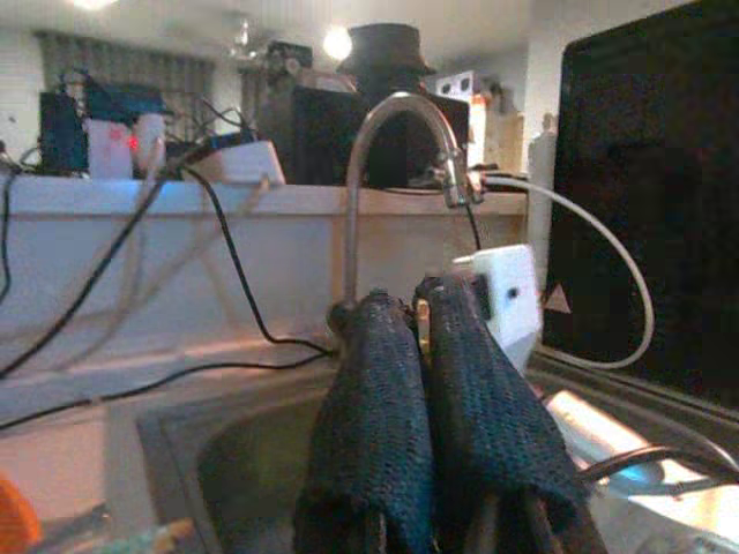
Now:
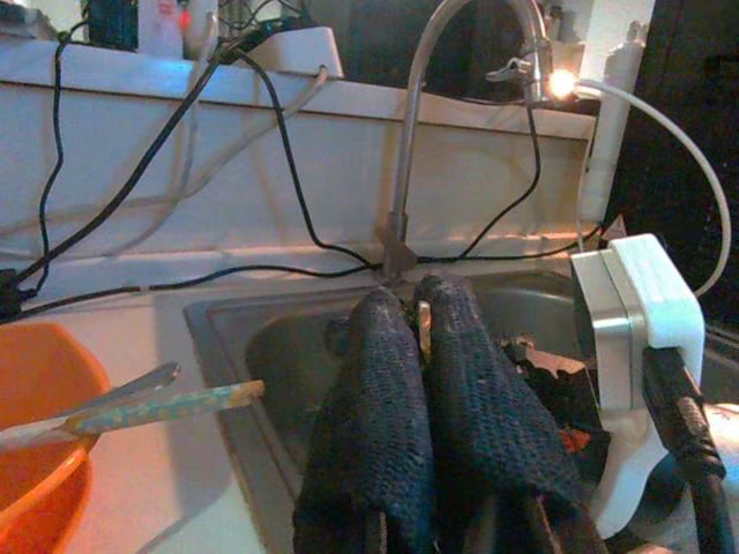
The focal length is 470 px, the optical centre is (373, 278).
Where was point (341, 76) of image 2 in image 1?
[283, 182]
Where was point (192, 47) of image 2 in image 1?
[141, 167]
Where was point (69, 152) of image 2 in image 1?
[17, 275]
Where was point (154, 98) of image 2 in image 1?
[102, 217]
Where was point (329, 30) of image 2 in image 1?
[270, 143]
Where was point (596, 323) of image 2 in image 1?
hidden
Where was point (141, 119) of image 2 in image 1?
[90, 237]
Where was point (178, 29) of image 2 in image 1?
[127, 151]
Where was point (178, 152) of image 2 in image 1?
[128, 264]
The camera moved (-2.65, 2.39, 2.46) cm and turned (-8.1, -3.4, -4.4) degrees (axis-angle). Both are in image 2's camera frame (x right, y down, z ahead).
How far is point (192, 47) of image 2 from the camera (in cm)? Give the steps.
In image 1: (141, 167)
Lens distortion: small
With the camera's turn undone = (141, 167) rotated by (8.1, 3.4, 4.4) degrees = (177, 81)
Shift in y = 81 - 47 = 34 px
Pixels from centre = 81 - 278 = -197 px
Depth = (focal length * move down - pixels from centre * move ahead) / shift = (470 * 2.39 - (-197) * 2.46) / 34 = (1123.3 - (-484.62)) / 34 = 1607.92 / 34 = 47.3 cm
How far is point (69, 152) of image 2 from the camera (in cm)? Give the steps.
In image 1: (17, 275)
Lens distortion: small
With the camera's turn undone = (17, 275) rotated by (8.1, 3.4, 4.4) degrees = (58, 184)
Shift in y = 184 - 152 = 32 px
Pixels from centre = 184 - 278 = -94 px
Depth = (focal length * move down - pixels from centre * move ahead) / shift = (470 * 2.39 - (-94) * 2.46) / 32 = (1123.3 - (-231.24)) / 32 = 1354.54 / 32 = 42.3 cm
